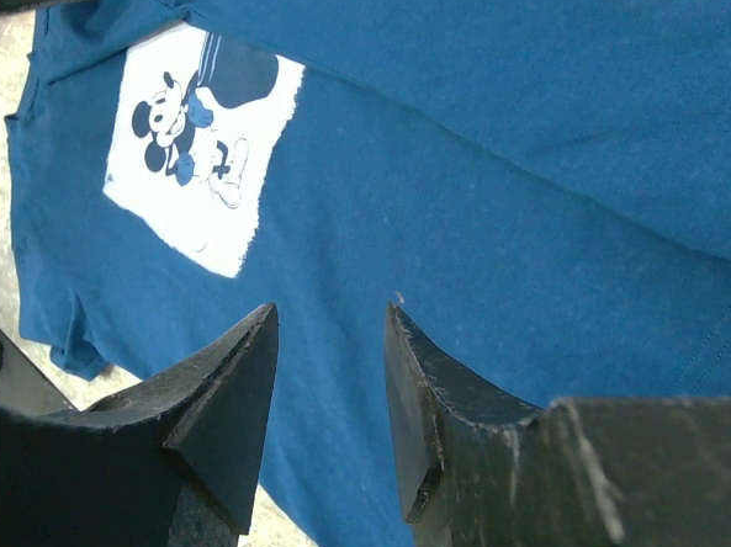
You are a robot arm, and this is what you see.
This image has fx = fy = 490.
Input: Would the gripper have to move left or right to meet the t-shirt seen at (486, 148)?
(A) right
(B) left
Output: A
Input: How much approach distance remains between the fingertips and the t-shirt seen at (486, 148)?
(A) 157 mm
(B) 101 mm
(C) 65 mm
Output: B
